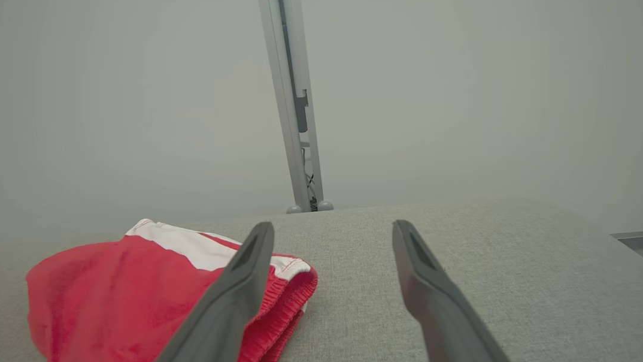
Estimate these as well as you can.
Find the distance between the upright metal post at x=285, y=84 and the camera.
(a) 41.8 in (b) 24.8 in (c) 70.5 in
b
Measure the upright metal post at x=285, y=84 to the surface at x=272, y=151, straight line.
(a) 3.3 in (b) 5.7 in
b
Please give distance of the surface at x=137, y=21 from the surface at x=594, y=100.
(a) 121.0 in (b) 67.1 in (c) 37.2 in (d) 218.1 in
c
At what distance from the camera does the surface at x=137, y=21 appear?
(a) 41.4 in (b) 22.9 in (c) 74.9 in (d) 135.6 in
b
